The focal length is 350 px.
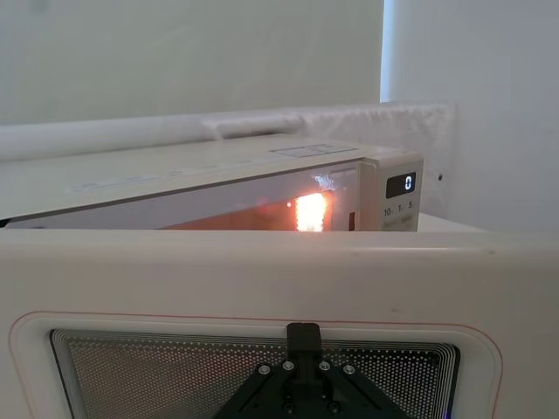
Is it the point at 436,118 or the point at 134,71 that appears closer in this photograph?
the point at 134,71

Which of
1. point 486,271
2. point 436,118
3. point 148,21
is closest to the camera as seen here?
point 486,271

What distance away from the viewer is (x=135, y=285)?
162 mm

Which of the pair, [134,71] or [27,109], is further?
[134,71]

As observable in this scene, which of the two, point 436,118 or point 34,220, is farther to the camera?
point 436,118

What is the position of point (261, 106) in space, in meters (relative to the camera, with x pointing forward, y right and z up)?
(0.740, -0.044, 0.222)

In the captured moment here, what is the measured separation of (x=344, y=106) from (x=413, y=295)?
0.642m

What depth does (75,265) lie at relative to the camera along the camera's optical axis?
0.161m

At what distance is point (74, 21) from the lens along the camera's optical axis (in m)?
0.509

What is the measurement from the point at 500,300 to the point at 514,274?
1.3 centimetres

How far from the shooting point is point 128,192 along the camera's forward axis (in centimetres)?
24.9

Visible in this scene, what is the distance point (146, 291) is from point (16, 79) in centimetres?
49.8

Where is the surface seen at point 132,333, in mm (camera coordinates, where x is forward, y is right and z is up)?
(167, -73, -60)

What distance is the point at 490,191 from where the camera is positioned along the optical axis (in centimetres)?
92.2

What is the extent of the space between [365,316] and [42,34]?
58.7 centimetres

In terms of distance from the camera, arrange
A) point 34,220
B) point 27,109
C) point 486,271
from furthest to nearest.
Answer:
point 27,109 → point 34,220 → point 486,271

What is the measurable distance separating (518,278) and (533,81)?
0.874 metres

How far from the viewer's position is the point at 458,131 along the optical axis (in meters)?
0.933

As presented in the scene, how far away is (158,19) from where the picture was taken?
580 millimetres

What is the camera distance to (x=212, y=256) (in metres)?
0.160

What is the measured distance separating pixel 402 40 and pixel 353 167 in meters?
0.761

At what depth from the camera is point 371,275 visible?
0.517 ft

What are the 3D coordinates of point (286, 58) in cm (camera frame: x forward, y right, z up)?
(75.6, 1.0, 33.1)
